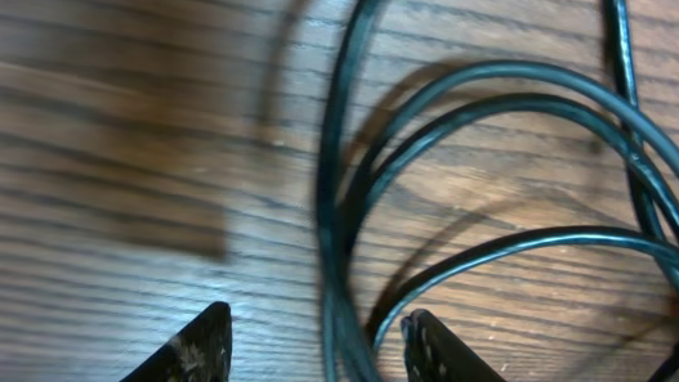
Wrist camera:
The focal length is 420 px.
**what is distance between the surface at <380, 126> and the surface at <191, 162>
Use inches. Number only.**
1.9

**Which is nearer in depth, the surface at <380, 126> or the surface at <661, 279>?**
surface at <380, 126>

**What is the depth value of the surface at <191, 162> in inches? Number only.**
3.8

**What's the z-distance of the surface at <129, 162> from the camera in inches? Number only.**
3.7

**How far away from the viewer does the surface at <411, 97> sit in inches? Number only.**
4.1

